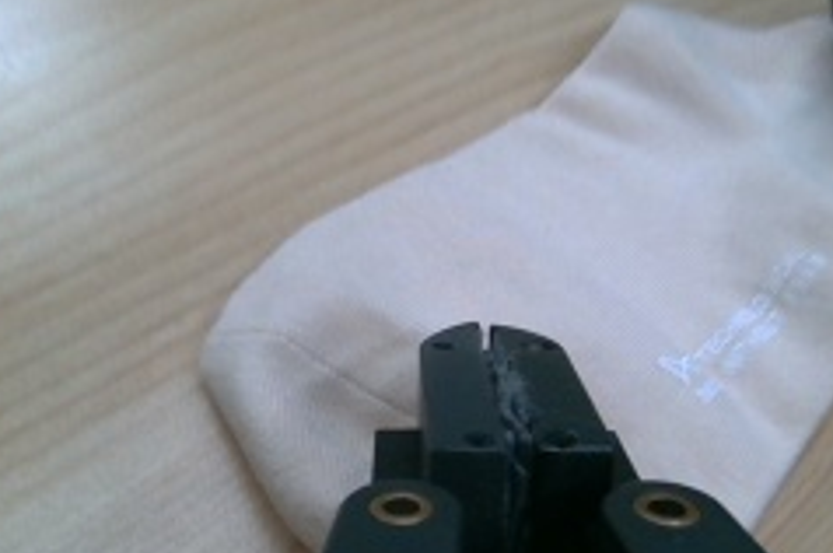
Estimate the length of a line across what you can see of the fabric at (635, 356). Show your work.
True size ≈ 8.9 cm
Opposite edges: (487, 138), (749, 523)
Size in pixels = sqrt((749 - 487)^2 + (523 - 138)^2) = 466 px
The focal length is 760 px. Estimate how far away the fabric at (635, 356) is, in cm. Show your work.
Distance from the camera = focal length * true size / size in pixels = 760 * 8.9 / 466 = 14.5 cm
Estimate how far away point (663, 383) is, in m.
0.13
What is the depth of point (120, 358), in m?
0.12
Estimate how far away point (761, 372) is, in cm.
13.8
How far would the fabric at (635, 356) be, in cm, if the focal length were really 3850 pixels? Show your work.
Distance from the camera = focal length * true size / size in pixels = 3850 * 8.9 / 466 = 73.5 cm
